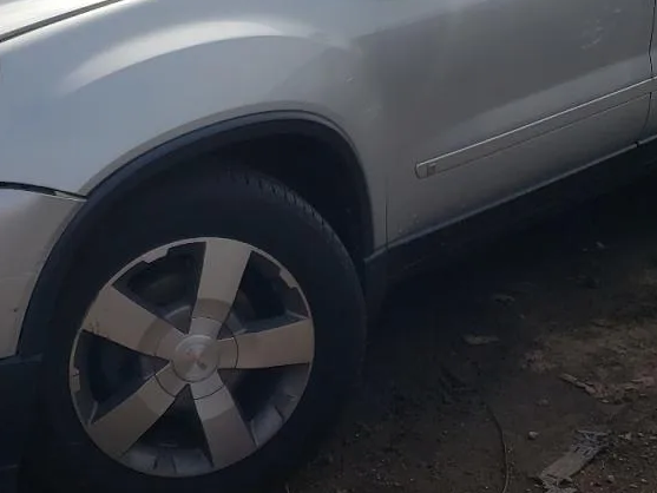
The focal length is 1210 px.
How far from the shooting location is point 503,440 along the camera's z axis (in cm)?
310

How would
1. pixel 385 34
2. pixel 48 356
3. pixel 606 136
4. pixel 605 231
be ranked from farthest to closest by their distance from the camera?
pixel 605 231 → pixel 606 136 → pixel 385 34 → pixel 48 356

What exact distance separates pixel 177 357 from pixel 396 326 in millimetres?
1344

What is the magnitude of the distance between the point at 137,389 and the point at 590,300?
1896 millimetres

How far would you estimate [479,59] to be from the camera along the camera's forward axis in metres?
3.01

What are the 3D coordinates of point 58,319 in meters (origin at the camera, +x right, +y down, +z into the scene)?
(-0.52, 0.14, 2.32)

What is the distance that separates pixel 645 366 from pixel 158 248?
5.45 feet

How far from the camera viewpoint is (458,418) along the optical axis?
3.21 metres

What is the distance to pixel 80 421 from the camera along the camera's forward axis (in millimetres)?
2424

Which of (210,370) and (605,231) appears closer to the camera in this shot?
(210,370)

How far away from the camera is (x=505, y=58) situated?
308 centimetres

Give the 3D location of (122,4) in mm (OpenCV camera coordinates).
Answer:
(-413, -485, 2380)

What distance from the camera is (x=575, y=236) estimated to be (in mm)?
4474

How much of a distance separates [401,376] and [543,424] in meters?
0.43

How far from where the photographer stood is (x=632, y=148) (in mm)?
3720

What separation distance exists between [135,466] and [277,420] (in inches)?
13.3

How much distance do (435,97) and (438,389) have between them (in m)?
0.86

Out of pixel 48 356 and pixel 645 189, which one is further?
pixel 645 189

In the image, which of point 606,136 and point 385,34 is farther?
point 606,136

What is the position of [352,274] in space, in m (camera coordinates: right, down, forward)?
(0.05, 0.06, 2.74)

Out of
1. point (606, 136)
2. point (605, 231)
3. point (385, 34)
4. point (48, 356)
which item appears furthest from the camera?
point (605, 231)

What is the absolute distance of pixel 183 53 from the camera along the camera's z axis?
2.39 meters

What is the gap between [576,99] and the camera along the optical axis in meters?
3.36
